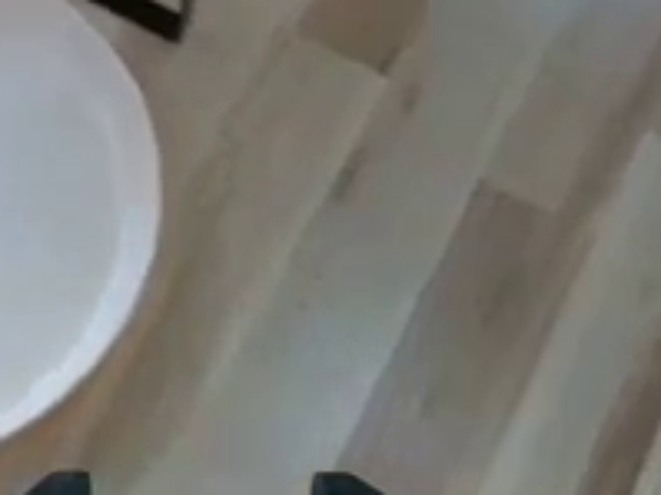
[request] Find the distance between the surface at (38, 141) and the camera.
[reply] about 36.2 centimetres
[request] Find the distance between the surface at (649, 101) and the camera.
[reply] about 42.4 centimetres
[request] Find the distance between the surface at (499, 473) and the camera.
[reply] about 35.7 centimetres
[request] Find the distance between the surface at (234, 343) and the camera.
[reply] about 35.3 centimetres
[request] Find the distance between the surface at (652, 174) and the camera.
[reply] about 41.2 centimetres
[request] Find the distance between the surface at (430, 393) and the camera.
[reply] about 36.1 centimetres
